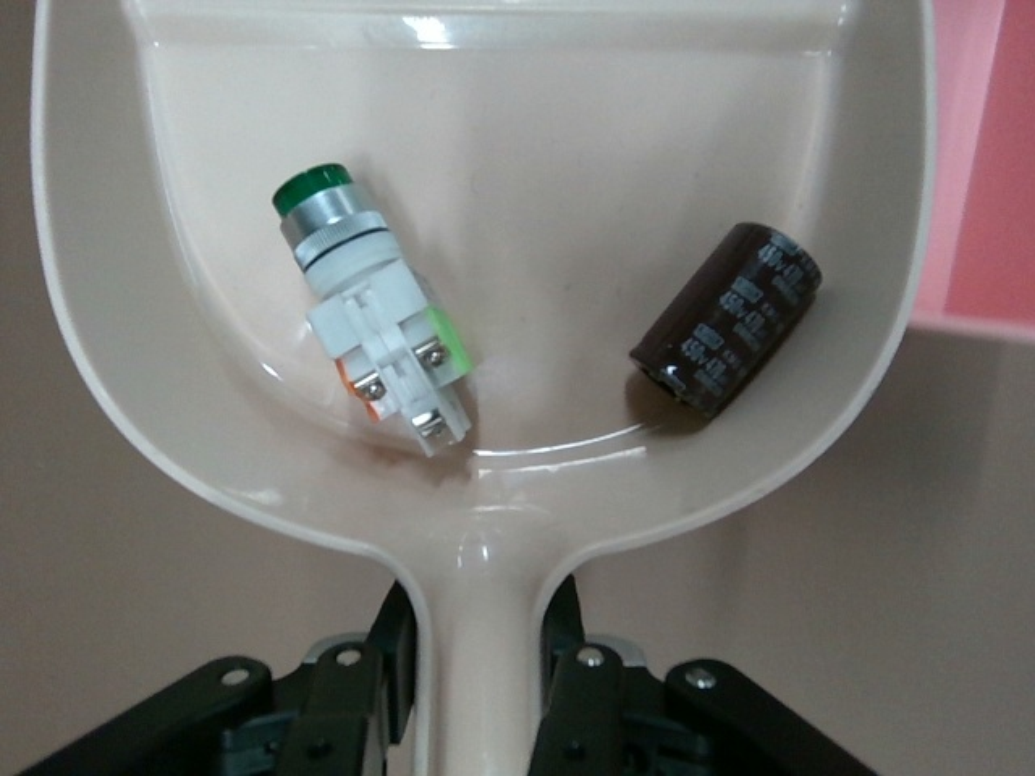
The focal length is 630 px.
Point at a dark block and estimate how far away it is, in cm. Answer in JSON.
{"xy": [730, 319], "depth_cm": 18.9}
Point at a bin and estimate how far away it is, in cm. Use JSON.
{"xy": [988, 164], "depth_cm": 30.8}
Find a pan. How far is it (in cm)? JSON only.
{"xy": [532, 177], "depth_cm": 20.1}
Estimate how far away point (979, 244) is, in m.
0.31
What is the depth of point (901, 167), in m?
0.17
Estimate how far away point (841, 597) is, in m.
0.34
